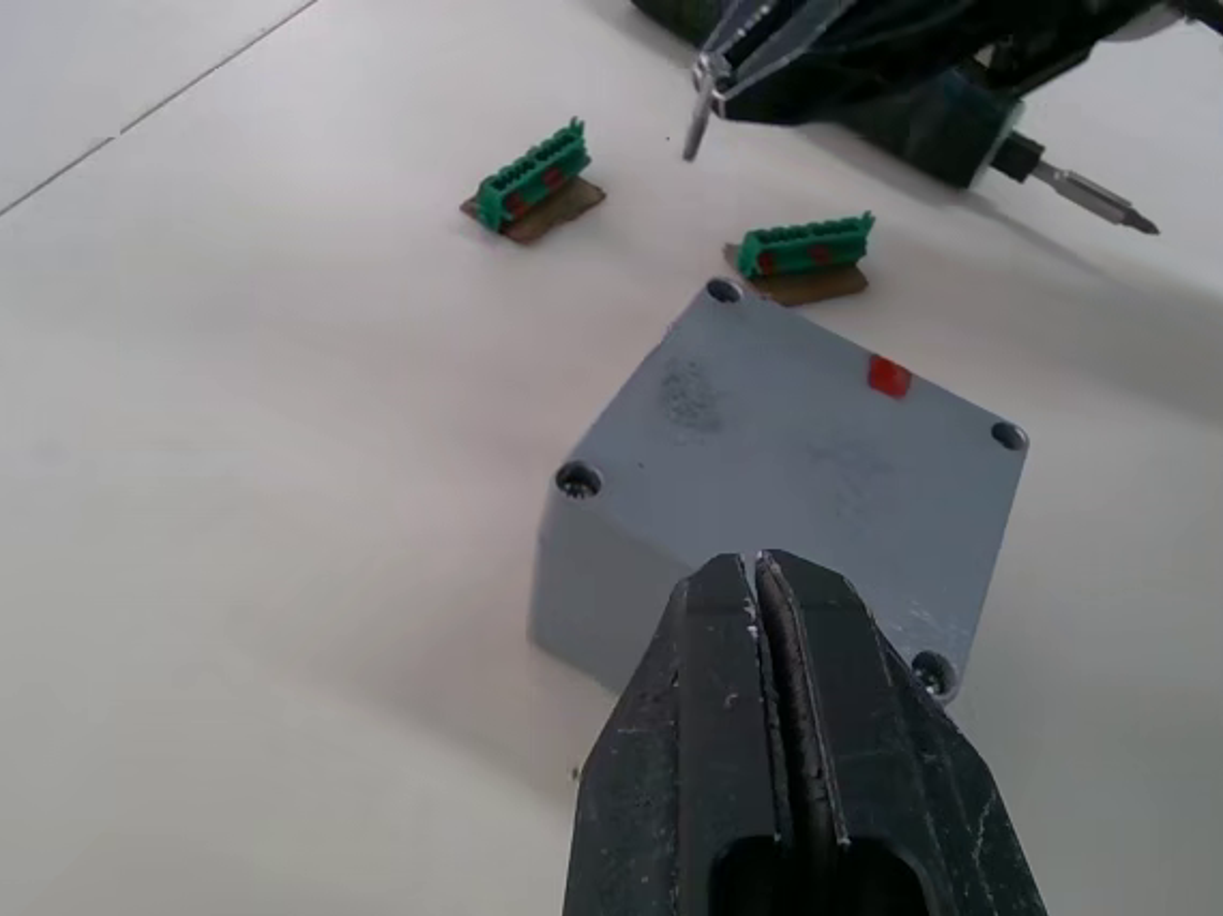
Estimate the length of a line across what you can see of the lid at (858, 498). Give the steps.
Physical span ≈ 7.3 cm
Opposite edges: (624, 384), (992, 564)
Apparent span = √((992 − 624)² + (564 − 384)²) = 410 px
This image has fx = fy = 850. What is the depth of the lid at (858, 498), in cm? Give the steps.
Distance = focal length × physical span / apparent span = 850 × 7.3 / 410 = 15.1 cm
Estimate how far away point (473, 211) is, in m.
0.251
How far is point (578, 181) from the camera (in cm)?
26.9
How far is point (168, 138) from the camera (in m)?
0.242
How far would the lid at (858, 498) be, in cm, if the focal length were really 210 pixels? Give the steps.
Distance = focal length × physical span / apparent span = 210 × 7.3 / 410 = 3.7 cm
